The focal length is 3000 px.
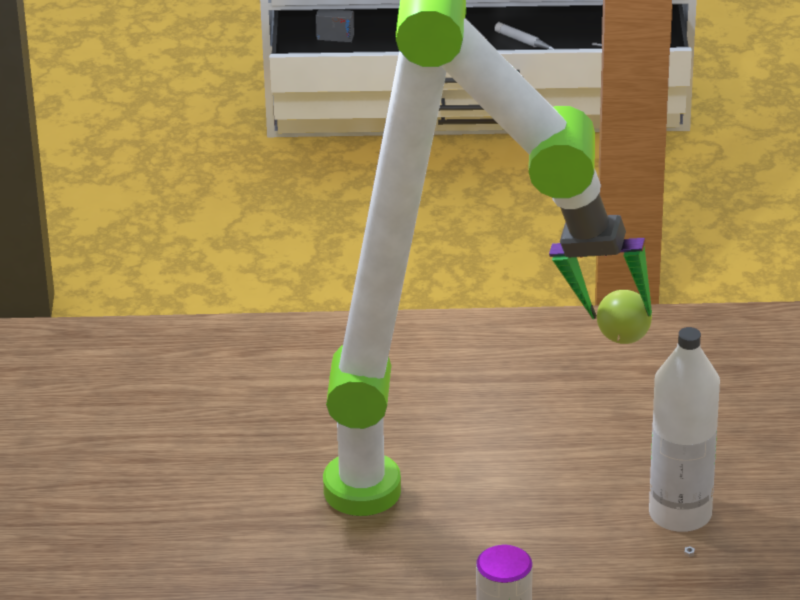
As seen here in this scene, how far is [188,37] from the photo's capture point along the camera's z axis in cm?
643.2

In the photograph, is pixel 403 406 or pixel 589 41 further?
pixel 589 41

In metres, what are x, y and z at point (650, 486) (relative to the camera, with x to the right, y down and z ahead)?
(0.347, 0.259, 4.156)

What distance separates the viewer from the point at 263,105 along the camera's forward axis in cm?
621.1

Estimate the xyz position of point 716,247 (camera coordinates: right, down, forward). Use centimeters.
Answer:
(61.0, -10.1, 578.1)

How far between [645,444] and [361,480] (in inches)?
16.88

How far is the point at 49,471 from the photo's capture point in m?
4.280

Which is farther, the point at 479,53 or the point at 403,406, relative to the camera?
the point at 403,406

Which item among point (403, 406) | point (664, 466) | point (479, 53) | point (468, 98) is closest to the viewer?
point (479, 53)

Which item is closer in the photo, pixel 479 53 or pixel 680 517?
pixel 479 53

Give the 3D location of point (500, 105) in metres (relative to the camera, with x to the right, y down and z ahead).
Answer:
(0.126, -0.245, 3.772)

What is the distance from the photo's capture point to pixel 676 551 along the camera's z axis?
162.19 inches

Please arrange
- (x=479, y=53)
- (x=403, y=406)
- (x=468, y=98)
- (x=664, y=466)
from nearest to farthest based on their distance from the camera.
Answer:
1. (x=479, y=53)
2. (x=664, y=466)
3. (x=403, y=406)
4. (x=468, y=98)

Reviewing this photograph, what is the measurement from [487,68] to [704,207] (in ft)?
7.191

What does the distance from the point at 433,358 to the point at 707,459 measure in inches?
21.65

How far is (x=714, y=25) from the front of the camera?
6.435 m

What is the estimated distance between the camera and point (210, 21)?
648.3 cm

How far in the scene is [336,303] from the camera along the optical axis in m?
5.656

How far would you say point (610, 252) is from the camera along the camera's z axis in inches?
153.62

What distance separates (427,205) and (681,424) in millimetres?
1931

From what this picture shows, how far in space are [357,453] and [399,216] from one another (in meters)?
0.407

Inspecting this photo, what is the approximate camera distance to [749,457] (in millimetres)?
4279

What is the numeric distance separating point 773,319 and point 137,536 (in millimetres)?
1047
